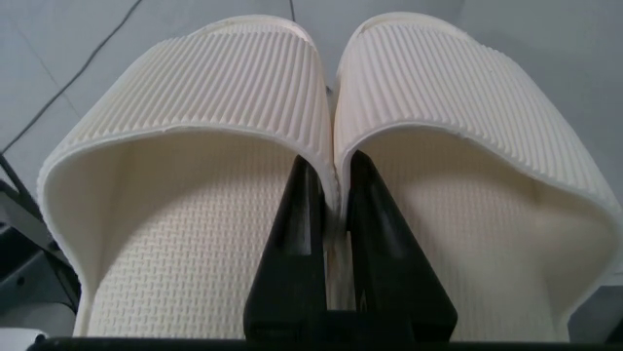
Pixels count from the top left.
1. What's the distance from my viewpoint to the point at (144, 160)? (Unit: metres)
0.147m
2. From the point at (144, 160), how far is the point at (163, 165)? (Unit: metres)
0.008m
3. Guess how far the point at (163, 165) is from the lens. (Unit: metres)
0.152m
